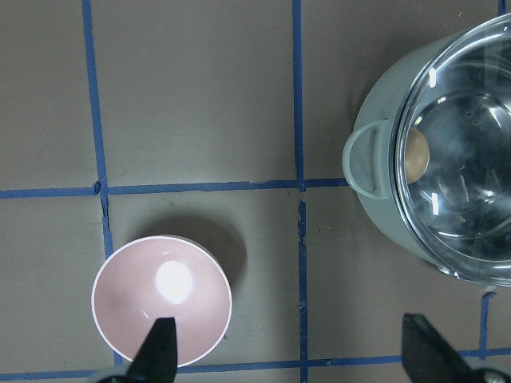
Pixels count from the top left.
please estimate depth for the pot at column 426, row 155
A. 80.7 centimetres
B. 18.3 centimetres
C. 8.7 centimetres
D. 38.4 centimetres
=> D. 38.4 centimetres
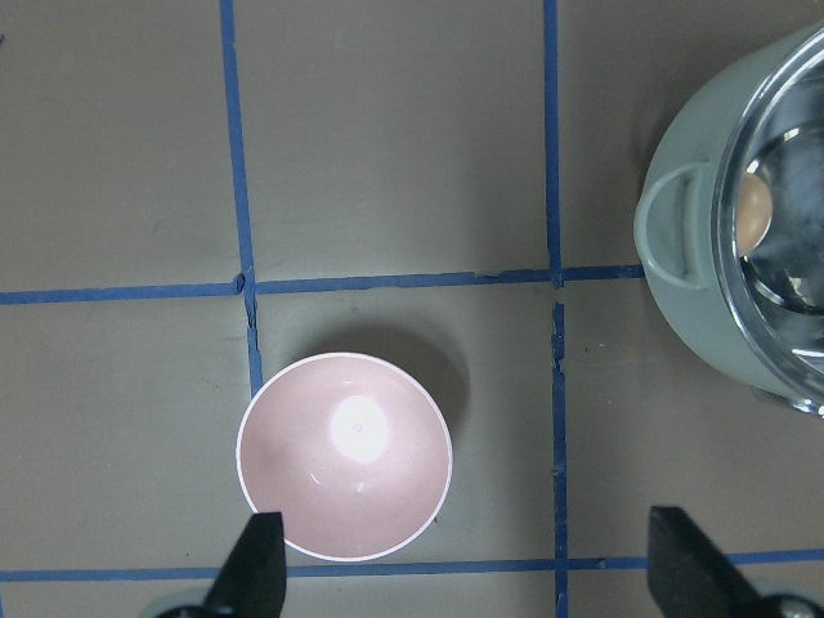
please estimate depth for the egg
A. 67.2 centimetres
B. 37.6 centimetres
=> B. 37.6 centimetres
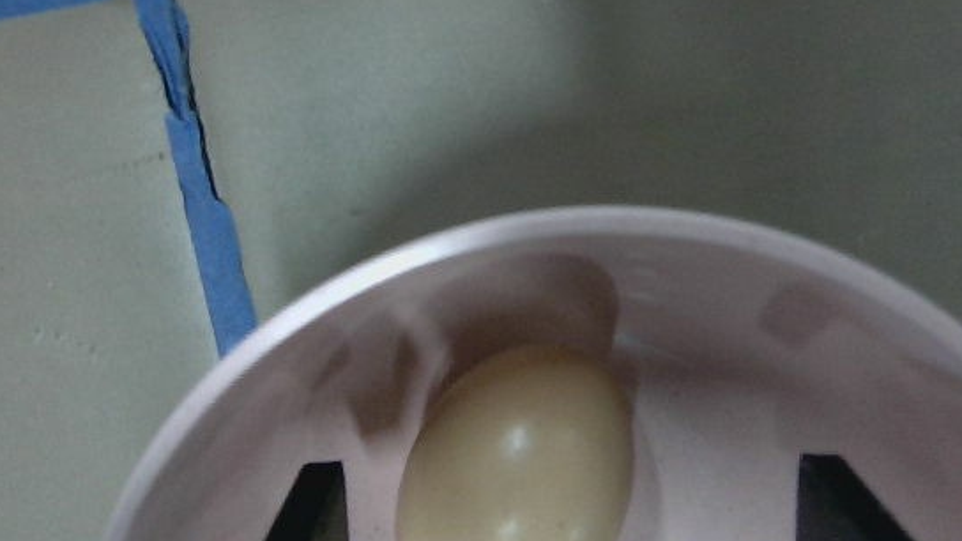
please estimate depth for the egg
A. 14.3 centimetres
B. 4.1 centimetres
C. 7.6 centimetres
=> A. 14.3 centimetres
